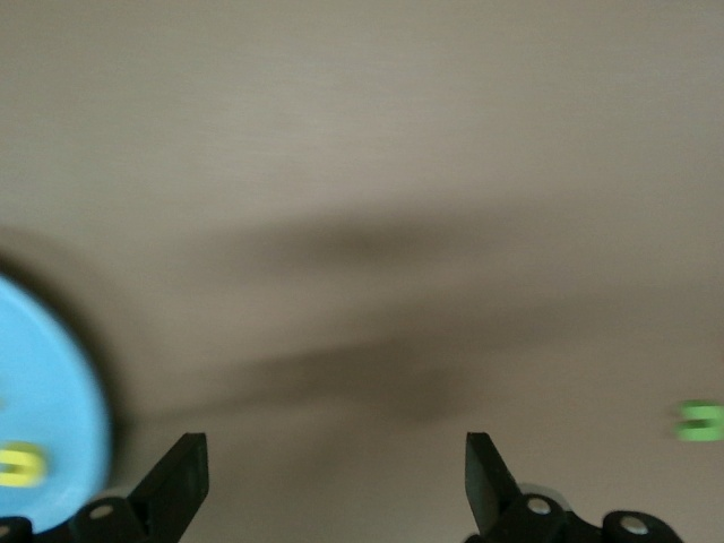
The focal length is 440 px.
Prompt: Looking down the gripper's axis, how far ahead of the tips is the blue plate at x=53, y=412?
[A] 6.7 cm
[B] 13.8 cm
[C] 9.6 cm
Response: A

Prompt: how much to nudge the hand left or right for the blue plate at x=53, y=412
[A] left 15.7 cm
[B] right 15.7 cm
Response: A

